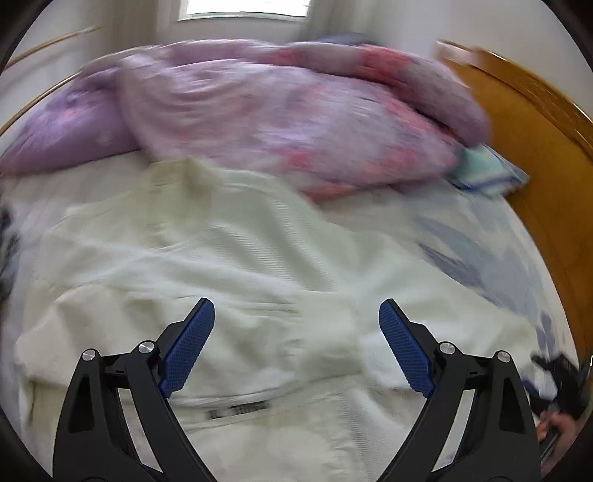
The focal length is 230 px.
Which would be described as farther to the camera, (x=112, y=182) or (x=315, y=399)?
(x=112, y=182)

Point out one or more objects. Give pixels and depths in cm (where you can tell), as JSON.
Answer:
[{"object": "wooden headboard", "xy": [530, 148]}, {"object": "large cream-white garment", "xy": [208, 267], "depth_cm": 22.8}, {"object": "small teal cloth", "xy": [486, 171], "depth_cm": 49.8}]

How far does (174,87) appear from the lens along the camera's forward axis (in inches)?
11.62

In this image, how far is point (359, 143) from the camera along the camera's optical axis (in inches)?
11.73

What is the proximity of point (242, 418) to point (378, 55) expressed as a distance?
629mm

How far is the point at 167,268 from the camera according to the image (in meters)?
0.215

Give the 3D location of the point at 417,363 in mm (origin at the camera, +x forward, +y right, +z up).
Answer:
(70, 47, -48)

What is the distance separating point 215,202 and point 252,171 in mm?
64

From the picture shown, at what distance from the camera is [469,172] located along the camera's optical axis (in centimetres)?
50.7

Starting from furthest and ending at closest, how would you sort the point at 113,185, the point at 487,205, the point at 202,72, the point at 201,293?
1. the point at 487,205
2. the point at 202,72
3. the point at 113,185
4. the point at 201,293

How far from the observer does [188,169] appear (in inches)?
11.49

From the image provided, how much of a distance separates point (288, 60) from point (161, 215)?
475 millimetres

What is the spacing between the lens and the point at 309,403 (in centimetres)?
16.1

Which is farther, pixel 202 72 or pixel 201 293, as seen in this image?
pixel 202 72

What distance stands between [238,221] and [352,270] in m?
0.148

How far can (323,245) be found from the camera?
0.896 feet

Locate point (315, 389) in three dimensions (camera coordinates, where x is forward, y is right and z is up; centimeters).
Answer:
(17.0, 1.6, -13.5)

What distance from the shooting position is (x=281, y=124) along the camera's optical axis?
0.301m
